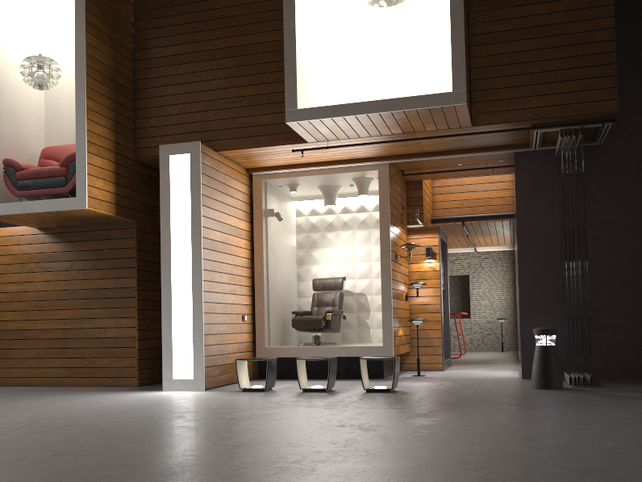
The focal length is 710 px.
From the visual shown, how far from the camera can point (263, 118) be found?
9285 mm

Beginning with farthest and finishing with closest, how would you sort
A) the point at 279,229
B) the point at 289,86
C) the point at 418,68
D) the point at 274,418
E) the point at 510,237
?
the point at 510,237 > the point at 279,229 > the point at 418,68 > the point at 289,86 > the point at 274,418

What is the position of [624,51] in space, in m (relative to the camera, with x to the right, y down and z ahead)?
(3.93, -2.44, 9.58)

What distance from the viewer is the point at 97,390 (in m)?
8.98

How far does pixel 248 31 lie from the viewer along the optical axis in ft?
31.1

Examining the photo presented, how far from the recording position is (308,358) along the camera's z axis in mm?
8377

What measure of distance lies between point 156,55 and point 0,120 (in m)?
2.21

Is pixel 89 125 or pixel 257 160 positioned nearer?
pixel 89 125

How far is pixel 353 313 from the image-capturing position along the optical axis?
11.7 m

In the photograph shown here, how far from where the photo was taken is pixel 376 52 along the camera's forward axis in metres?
9.80

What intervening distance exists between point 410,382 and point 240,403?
2942 mm

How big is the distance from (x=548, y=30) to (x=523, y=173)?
1968 mm

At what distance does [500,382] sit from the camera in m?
9.02

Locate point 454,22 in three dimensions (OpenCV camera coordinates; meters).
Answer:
(1.41, -2.30, 7.81)

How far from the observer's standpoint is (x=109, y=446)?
459 cm

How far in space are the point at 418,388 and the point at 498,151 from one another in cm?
337

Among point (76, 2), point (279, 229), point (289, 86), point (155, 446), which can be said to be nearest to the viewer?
point (155, 446)

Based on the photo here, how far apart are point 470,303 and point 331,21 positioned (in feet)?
35.3

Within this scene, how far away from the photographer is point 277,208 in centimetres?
1120

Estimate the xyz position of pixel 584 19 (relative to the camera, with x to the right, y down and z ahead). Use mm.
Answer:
(2975, -2487, 8389)

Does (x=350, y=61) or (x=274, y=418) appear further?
(x=350, y=61)

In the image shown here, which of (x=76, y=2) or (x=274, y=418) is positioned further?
(x=76, y=2)

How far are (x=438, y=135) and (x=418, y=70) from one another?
118 cm
